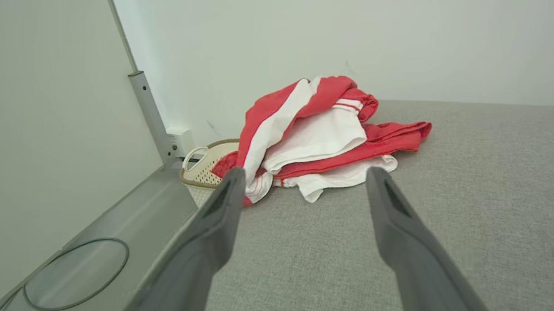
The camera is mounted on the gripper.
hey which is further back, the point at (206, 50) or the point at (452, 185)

the point at (206, 50)

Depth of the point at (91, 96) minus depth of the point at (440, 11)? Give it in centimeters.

22.5 cm

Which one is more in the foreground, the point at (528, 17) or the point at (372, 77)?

the point at (528, 17)

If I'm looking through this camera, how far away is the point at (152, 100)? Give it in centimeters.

90.7 cm

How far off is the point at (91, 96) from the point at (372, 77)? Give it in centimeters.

67.4 cm

